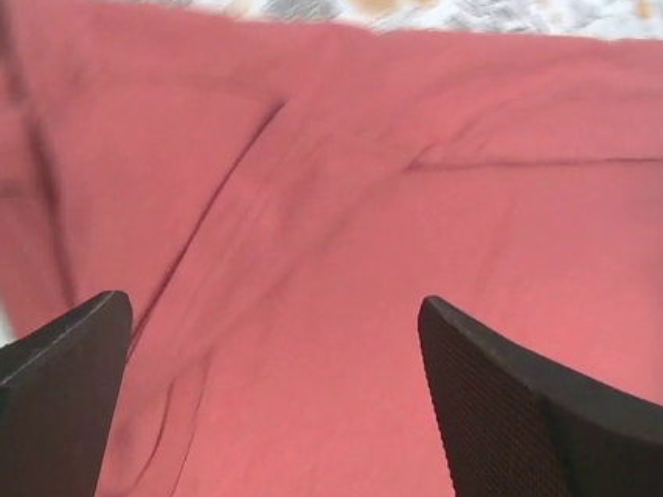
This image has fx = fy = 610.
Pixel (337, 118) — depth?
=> roughly 0.348 m
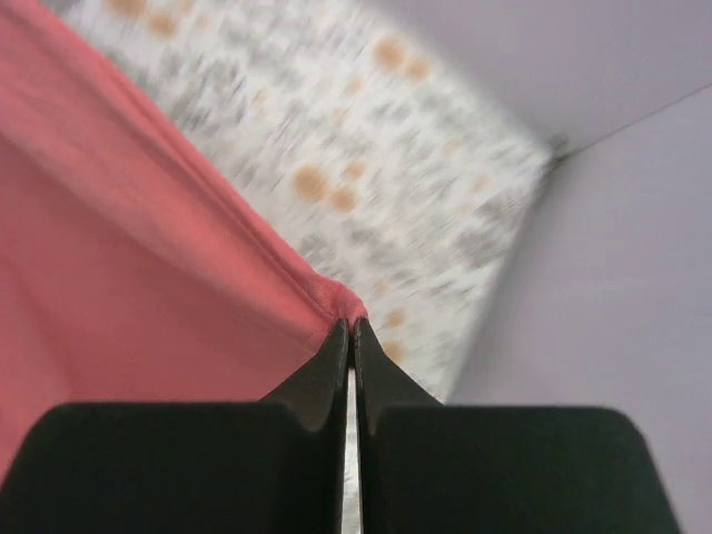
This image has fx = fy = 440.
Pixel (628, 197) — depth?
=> roughly 0.462 m
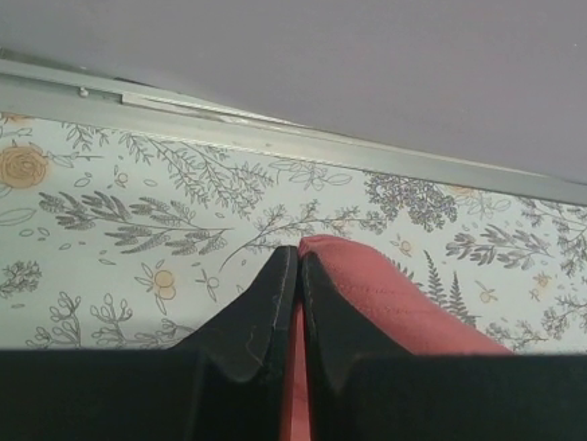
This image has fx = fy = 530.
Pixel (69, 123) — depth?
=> roughly 0.322 m
